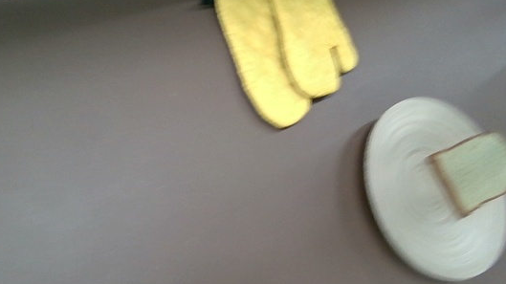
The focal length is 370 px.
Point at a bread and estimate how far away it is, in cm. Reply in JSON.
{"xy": [476, 171], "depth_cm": 61.6}
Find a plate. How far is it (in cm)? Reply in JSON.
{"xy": [405, 186], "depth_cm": 59.8}
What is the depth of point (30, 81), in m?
0.447
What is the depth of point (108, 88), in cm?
48.0
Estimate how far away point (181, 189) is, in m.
0.481
